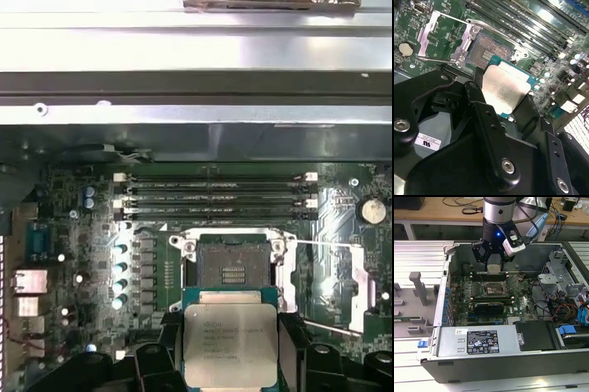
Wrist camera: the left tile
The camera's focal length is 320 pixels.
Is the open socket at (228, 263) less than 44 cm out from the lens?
Yes
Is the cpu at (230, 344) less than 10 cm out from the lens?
No
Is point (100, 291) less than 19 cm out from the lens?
No
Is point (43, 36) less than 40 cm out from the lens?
Yes
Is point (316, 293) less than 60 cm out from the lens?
Yes
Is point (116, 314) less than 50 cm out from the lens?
Yes
